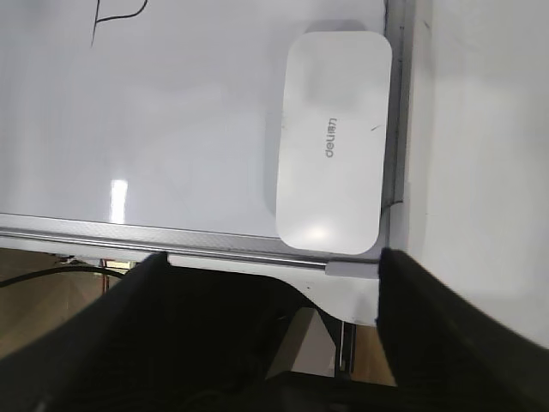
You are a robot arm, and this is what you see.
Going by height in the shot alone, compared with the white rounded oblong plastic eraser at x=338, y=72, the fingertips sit lower.
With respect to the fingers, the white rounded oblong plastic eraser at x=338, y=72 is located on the right.
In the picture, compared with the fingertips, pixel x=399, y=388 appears lower.
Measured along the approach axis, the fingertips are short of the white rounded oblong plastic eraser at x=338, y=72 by 15.5 cm.
